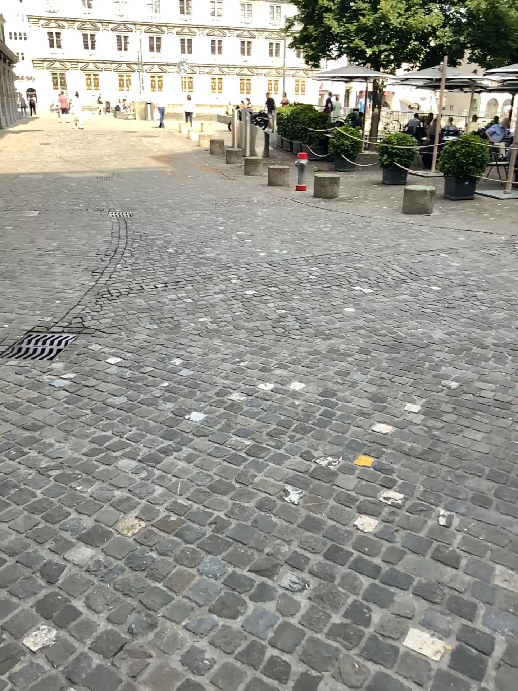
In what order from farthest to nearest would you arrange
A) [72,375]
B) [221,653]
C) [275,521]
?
[72,375], [275,521], [221,653]

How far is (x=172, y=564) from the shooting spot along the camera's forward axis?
6.64 ft

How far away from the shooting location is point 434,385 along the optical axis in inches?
134

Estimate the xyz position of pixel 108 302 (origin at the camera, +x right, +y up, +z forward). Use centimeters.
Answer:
(-131, 31, 500)

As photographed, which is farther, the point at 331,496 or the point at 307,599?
the point at 331,496

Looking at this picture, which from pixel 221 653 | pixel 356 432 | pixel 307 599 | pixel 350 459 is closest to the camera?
pixel 221 653

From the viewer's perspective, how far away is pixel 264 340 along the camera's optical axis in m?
4.13

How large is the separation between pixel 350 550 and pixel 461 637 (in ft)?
1.53

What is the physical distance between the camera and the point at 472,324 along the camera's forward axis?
14.6ft

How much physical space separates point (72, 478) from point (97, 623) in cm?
85

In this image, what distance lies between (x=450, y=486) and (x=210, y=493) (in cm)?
102

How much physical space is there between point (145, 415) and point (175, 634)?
1478mm

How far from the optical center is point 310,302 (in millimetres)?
4957

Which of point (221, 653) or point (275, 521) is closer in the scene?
point (221, 653)

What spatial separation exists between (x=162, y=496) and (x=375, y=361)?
6.04 feet

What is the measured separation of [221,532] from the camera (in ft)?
7.19

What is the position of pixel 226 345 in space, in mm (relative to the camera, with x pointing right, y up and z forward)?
(-221, -53, 4047)

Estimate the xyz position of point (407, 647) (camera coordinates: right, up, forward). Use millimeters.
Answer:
(443, -917, 1699)

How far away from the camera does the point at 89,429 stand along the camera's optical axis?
116 inches

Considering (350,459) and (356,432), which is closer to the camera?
(350,459)

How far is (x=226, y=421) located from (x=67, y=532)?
41.8 inches

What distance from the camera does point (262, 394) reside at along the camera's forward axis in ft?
10.9

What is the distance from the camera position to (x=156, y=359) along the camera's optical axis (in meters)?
3.84
